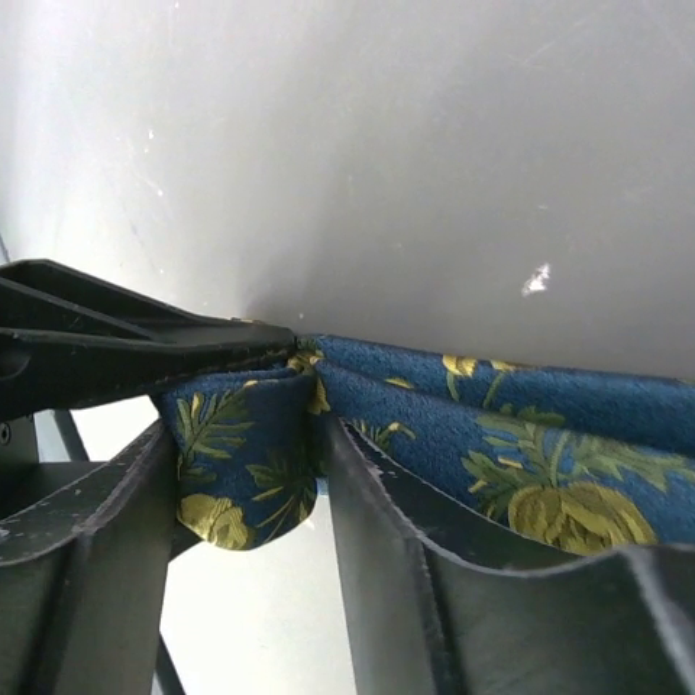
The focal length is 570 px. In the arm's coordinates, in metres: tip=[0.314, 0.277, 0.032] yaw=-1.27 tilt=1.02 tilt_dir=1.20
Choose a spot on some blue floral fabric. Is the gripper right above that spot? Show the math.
Blue floral fabric: at (592, 462)
Where the gripper would land: (316, 408)
Offset right in the picture: about 0.079 m
Offset up in the picture: about 0.023 m (measured in the arm's xy plane; from this camera angle, the point appears below the landing spot)
Picture right, in the arm's axes = (cos(yaw), sin(yaw)) = (cos(-1.27), sin(-1.27)) = (0.296, -0.955)
Picture up, in the arm's axes = (-sin(yaw), cos(yaw)) = (0.955, 0.296)
Move = offset right * picture right + offset up * picture up = 0.079 * (0.296, -0.955) + 0.023 * (0.955, 0.296) = (0.045, -0.069) m
Goal = tip + move = (0.314, 0.277) + (0.045, -0.069) = (0.359, 0.208) m
Distance to move = sqrt(0.045^2 + (-0.069)^2) = 0.082 m
Lined up (within 0.02 m)? 0.082 >= 0.02, so no
